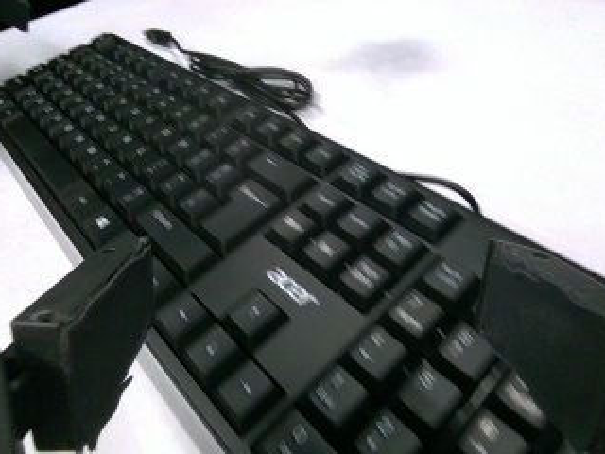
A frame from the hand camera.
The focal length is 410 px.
> Check which of the surface at (600,313) and the surface at (23,118) is farther from the camera.
surface at (23,118)
> how far away is the surface at (594,419) from the camera in this shot
(Unit: cm) Just the number.
6.6
> Tell me how far it is between the surface at (594,419) and the surface at (543,44). (Unit: cm) Just the number.
30.6
> Depth of the surface at (239,396) from the viewer in cm? Just the number.
12.9
